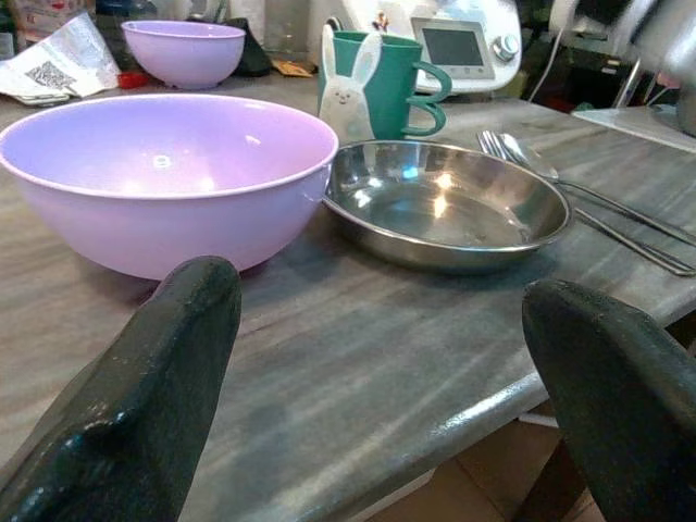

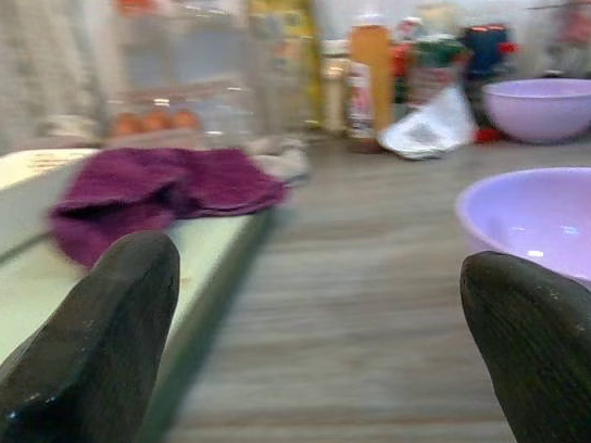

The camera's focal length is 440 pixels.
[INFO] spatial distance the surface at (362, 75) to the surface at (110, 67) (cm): 45.1
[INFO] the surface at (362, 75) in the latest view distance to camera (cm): 53.5
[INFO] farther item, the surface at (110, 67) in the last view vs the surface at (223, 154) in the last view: surface at (110, 67) in the last view
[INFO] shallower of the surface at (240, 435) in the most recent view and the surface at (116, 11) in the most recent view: surface at (240, 435) in the most recent view
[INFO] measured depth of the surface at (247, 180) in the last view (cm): 38.8
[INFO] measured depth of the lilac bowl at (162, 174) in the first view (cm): 24.9
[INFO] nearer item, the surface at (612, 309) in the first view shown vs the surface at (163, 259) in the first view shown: surface at (612, 309) in the first view shown
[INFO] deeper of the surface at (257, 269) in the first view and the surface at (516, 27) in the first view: surface at (516, 27) in the first view
